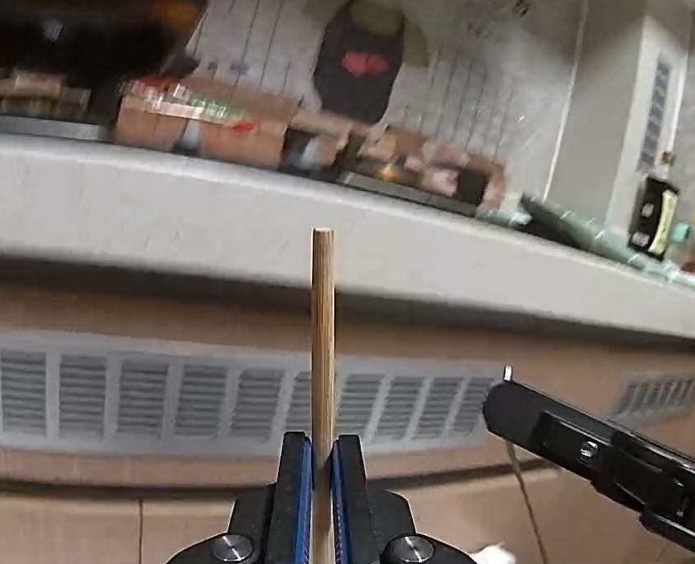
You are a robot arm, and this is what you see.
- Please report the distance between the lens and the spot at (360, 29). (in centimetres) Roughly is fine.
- 81 centimetres
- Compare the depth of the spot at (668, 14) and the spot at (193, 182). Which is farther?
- the spot at (668, 14)
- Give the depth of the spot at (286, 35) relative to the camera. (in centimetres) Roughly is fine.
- 77 centimetres
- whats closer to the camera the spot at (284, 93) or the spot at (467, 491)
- the spot at (467, 491)
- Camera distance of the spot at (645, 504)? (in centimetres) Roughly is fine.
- 11 centimetres
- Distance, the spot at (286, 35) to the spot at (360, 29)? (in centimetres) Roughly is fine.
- 14 centimetres
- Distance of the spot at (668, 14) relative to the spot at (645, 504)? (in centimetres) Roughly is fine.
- 123 centimetres
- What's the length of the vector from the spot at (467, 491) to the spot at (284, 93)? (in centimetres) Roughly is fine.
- 66 centimetres
